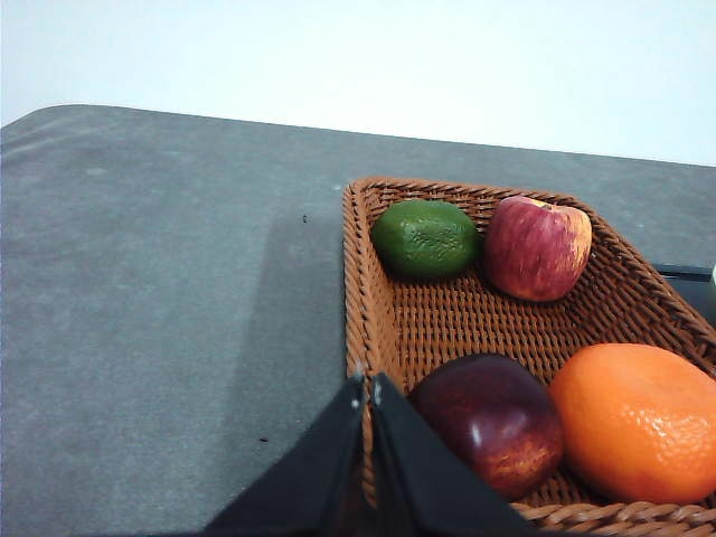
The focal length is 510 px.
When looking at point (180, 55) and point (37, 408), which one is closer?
point (37, 408)

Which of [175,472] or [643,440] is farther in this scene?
[175,472]

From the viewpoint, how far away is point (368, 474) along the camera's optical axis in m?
0.166

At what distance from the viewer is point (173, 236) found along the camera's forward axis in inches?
16.43

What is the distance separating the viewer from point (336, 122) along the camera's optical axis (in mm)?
718

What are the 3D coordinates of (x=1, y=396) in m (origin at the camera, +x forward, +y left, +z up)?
(0.261, 0.190, -0.066)

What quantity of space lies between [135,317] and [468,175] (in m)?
0.430

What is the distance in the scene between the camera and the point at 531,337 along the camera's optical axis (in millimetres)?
338

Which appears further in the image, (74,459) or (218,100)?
(218,100)

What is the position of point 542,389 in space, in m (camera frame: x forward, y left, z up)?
(0.216, -0.072, -0.052)

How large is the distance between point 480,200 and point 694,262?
238mm

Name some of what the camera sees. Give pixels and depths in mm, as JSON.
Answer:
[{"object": "green avocado", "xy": [425, 237], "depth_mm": 349}, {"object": "red apple", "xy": [537, 247], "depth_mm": 334}, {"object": "dark red plum-like fruit", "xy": [495, 421], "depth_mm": 196}, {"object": "orange", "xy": [634, 421], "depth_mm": 208}]

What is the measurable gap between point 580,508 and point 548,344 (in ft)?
0.571

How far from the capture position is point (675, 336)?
286 millimetres

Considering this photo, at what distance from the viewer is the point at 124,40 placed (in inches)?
25.56

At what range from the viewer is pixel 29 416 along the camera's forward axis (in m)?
0.253

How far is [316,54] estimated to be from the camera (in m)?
0.669
